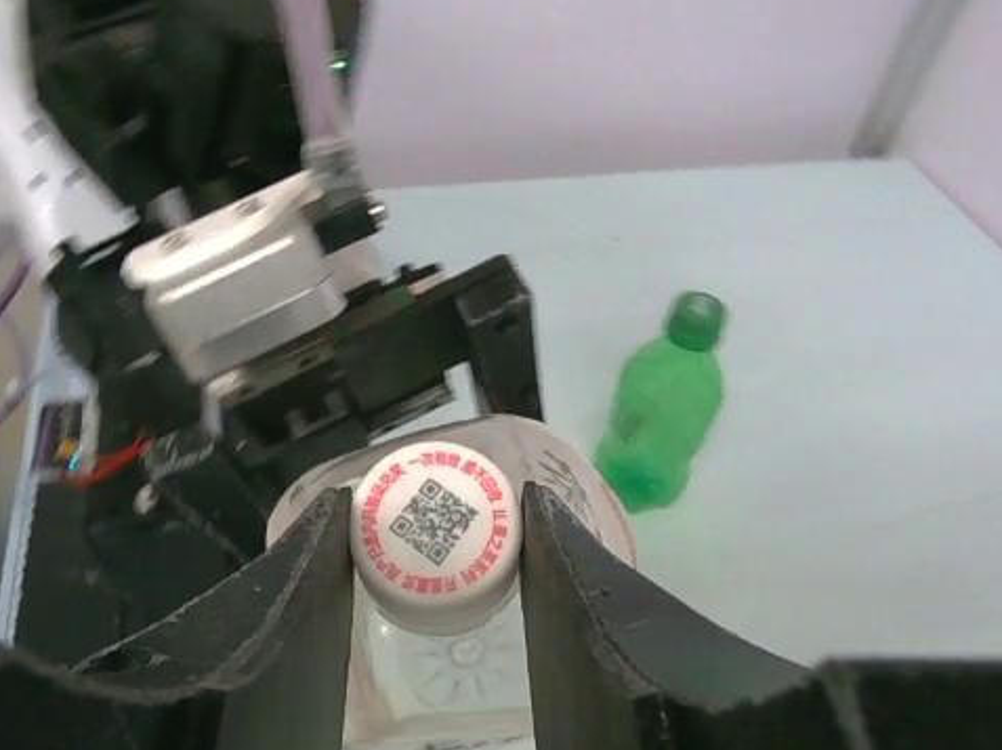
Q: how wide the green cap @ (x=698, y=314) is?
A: approximately 28 mm
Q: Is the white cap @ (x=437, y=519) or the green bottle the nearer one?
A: the white cap
